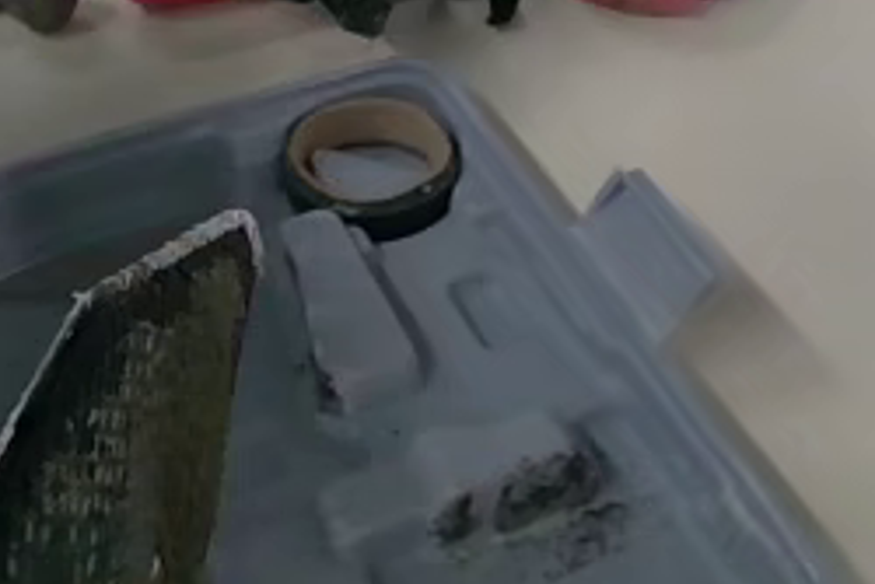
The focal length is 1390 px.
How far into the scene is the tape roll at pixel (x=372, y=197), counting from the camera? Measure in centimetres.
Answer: 32.9 centimetres
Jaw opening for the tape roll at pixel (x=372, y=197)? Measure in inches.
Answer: 1.7 inches
